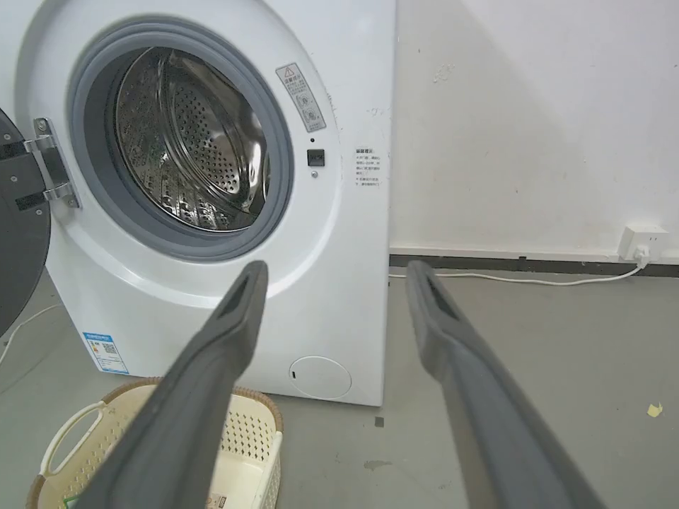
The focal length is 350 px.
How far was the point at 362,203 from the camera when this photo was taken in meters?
0.449

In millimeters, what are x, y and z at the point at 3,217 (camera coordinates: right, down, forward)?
(-468, -52, 451)

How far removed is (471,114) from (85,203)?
2.791ft

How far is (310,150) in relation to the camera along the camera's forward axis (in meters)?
0.444

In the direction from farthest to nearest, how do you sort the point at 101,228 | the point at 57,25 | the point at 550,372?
the point at 550,372 → the point at 101,228 → the point at 57,25

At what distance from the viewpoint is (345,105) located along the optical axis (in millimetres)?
395

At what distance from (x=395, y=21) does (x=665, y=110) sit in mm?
839

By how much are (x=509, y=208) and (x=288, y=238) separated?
714 mm

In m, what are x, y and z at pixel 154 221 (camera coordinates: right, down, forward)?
(-0.317, -0.056, 0.579)

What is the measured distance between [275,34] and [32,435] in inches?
32.82

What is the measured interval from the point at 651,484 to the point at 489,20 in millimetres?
922

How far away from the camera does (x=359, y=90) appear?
15.17 inches

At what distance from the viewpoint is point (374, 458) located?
591 mm

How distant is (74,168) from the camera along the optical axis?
1.677 ft

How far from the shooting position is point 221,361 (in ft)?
0.251

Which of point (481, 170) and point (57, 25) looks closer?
point (57, 25)

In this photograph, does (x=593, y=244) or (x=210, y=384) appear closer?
(x=210, y=384)

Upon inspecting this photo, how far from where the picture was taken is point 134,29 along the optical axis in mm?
404

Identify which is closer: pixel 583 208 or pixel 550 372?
pixel 550 372

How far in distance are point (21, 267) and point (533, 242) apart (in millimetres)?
1148

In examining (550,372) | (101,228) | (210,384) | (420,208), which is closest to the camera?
(210,384)

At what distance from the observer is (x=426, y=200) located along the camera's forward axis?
989mm

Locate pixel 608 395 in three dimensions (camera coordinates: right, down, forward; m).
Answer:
(0.520, 0.273, 0.674)
